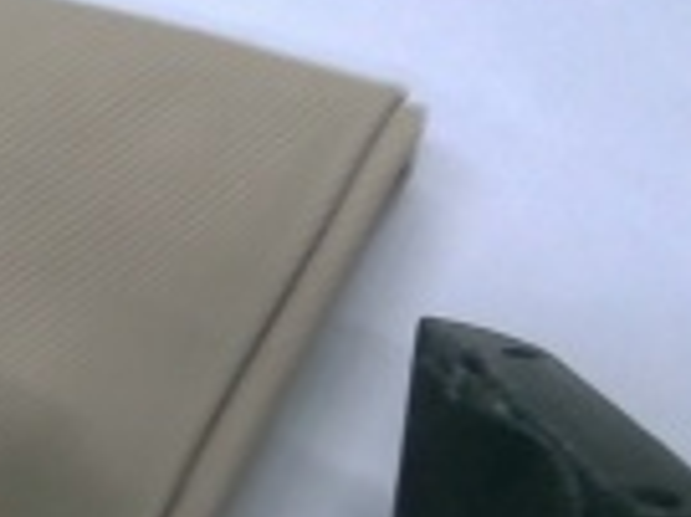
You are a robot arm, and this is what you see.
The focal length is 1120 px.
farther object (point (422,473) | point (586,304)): point (586,304)
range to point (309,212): 108 millimetres
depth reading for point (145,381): 97 millimetres
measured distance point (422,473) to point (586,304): 45 millimetres
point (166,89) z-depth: 120 millimetres
